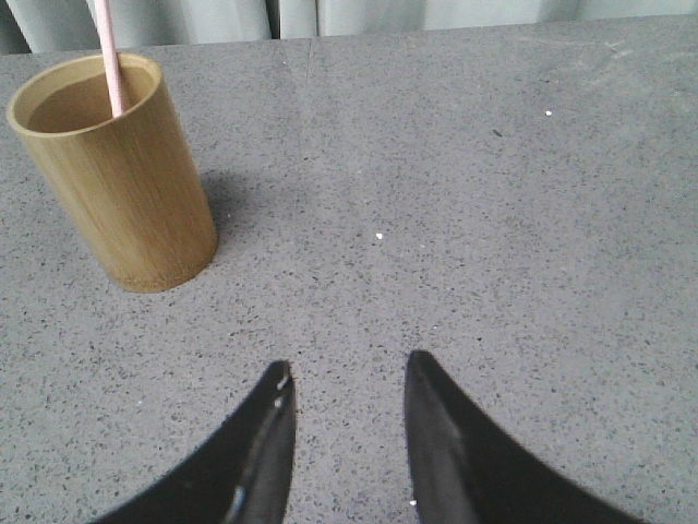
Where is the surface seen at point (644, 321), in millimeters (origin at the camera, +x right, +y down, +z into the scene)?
(177, 43, 321)

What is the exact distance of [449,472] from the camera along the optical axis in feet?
0.236

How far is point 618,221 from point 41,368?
38.7 cm

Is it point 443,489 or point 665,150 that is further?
point 665,150

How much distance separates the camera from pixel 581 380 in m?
0.298

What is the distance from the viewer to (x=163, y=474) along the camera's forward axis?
0.278 metres

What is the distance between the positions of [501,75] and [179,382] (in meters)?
0.397

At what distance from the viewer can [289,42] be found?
58.3 centimetres

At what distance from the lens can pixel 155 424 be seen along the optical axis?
11.67 inches

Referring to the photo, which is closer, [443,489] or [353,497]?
[443,489]

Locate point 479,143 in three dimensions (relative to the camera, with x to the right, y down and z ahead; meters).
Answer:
(0.111, -0.087, 0.445)

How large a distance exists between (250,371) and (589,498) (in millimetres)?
268

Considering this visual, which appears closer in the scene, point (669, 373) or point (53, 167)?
point (53, 167)

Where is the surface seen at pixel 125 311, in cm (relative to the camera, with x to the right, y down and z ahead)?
(-14.2, 4.0, 35.0)

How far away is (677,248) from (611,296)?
66 mm

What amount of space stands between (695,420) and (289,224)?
0.272 metres

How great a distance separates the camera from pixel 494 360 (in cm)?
31.0

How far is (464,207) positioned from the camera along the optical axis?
1.299 feet

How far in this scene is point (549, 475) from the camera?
0.069 m

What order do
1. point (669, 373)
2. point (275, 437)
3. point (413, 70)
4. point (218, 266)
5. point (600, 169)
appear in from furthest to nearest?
point (413, 70)
point (600, 169)
point (218, 266)
point (669, 373)
point (275, 437)

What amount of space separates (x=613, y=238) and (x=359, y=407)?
0.210 metres

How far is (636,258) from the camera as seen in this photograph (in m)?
0.354

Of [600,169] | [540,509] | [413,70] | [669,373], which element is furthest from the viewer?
[413,70]
